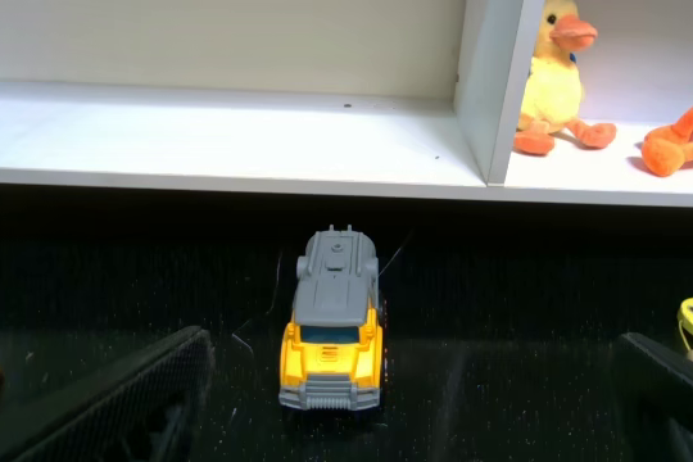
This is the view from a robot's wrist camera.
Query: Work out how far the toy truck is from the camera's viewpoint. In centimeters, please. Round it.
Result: ~23 centimetres
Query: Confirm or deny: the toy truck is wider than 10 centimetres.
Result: No
